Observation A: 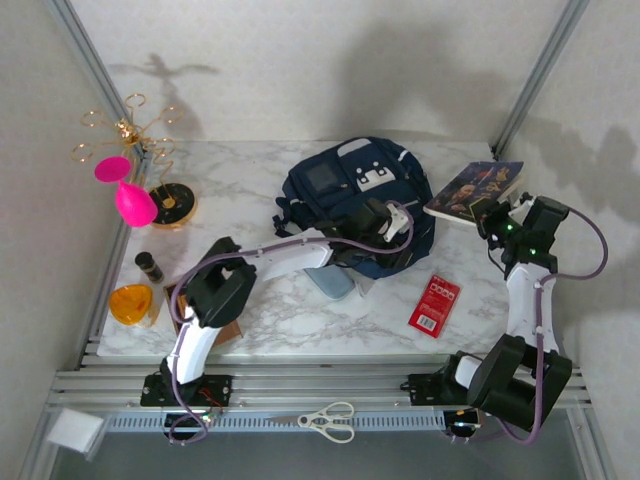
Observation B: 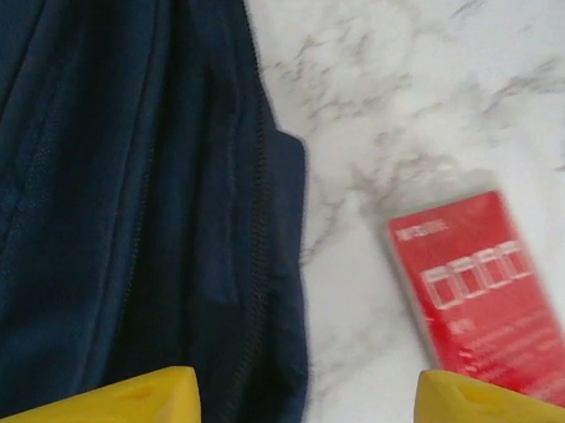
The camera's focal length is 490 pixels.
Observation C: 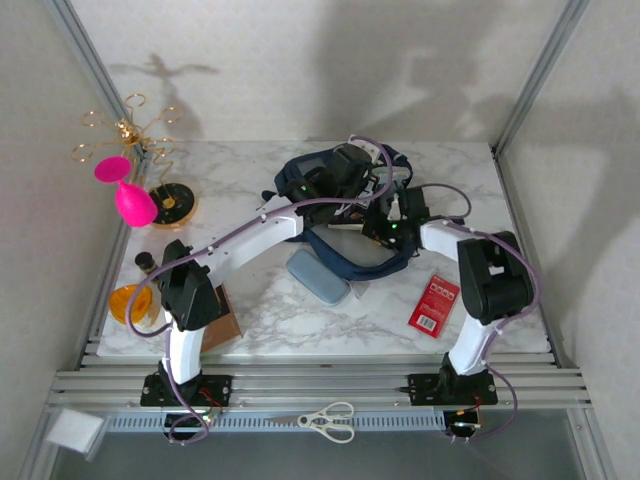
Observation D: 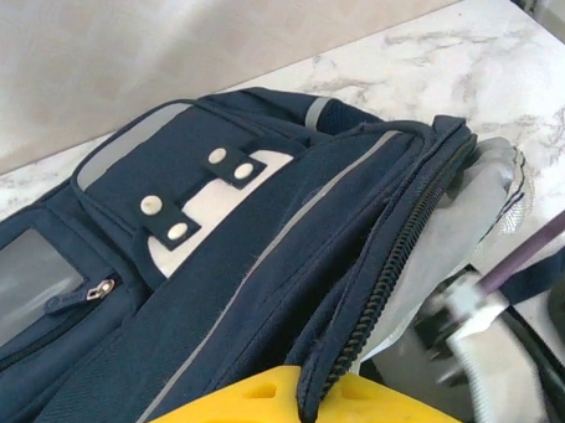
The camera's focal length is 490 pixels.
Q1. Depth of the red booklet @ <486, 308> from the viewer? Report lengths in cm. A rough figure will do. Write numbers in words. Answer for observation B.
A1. Twenty-two centimetres.

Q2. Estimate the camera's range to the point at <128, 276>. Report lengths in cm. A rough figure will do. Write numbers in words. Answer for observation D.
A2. Thirty-four centimetres.

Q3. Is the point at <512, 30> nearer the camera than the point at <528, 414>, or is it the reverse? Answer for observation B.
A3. The point at <528, 414>.

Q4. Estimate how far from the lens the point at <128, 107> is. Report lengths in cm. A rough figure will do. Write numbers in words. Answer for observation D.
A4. Forty-eight centimetres.

